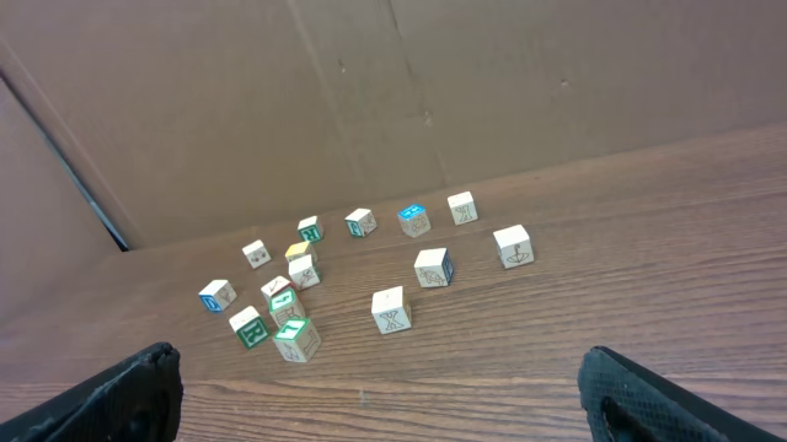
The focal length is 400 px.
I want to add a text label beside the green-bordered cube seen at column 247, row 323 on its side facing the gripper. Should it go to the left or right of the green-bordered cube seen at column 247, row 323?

right

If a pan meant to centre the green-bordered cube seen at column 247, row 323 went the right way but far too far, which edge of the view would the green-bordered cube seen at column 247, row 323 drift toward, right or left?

right

